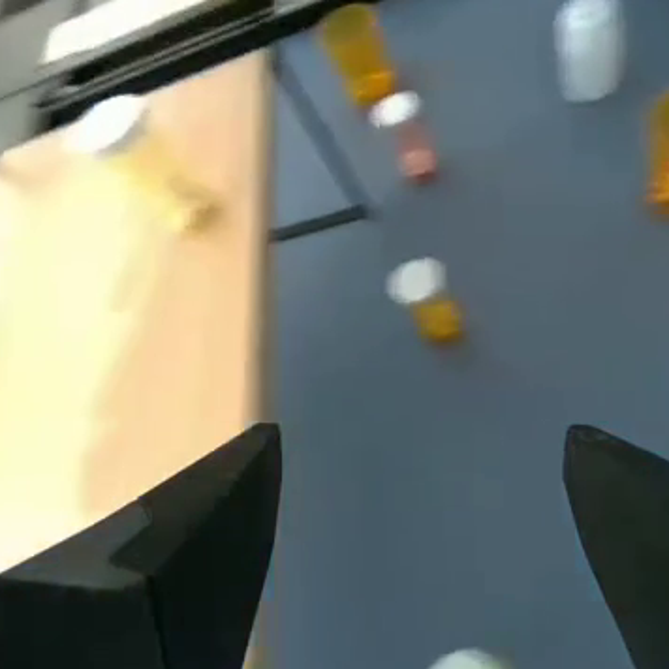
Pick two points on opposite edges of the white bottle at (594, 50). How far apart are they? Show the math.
True size ≈ 4.2 cm
Opposite edges: (557, 50), (624, 50)
Size in pixels = 624 - 557 = 67 px
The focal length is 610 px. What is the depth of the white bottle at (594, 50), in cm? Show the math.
Distance from the camera = focal length * true size / size in pixels = 610 * 4.2 / 67 = 38.2 cm
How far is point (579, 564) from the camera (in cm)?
29.9
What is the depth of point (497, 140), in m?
0.424
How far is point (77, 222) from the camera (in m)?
0.315
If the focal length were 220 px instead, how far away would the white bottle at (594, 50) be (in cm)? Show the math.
Distance from the camera = focal length * true size / size in pixels = 220 * 4.2 / 67 = 13.8 cm
